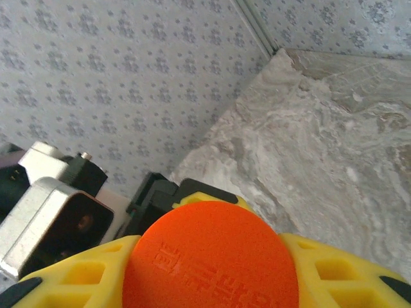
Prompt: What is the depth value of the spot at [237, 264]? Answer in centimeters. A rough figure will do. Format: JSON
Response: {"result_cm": 7}

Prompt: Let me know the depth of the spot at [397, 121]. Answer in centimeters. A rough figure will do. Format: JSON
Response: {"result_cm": 44}

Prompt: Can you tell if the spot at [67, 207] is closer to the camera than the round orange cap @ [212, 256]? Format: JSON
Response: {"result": false}

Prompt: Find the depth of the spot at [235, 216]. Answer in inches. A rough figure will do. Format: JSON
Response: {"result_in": 3}

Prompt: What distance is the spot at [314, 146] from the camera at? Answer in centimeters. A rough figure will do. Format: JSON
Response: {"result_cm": 52}

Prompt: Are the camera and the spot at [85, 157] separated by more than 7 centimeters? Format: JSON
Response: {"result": true}

